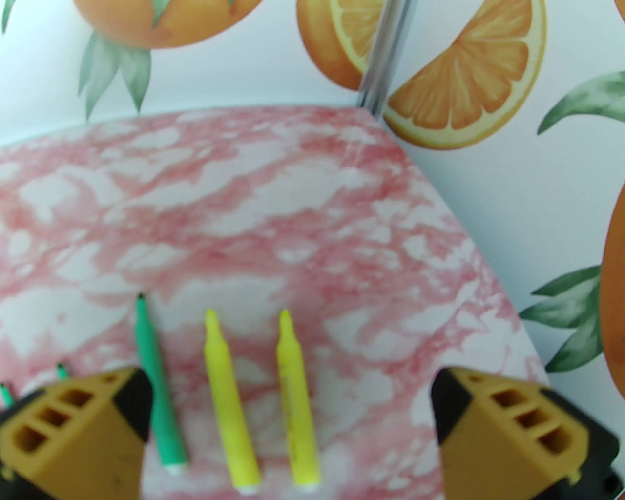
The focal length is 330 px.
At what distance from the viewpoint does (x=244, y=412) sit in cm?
17.3

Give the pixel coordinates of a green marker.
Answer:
(158,391)

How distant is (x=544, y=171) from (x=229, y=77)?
1.309 feet

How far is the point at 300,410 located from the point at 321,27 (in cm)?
43.8

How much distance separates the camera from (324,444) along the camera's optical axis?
0.545 feet

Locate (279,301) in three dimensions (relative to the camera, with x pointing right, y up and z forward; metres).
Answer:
(-0.010, -0.045, 0.229)

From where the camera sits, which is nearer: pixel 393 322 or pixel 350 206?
pixel 393 322

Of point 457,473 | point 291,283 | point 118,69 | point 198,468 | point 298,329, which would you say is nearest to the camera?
point 457,473

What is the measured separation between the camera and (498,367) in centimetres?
21.4

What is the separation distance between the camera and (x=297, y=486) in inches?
5.72

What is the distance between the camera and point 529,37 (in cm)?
20.7

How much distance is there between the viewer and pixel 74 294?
0.647 feet

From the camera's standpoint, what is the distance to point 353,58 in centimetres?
42.5

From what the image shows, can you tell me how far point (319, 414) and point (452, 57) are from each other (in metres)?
0.40

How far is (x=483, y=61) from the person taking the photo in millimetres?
278

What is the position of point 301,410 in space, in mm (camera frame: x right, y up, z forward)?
(5, -99, 166)

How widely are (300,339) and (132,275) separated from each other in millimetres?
130

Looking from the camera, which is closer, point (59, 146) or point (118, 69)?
point (59, 146)
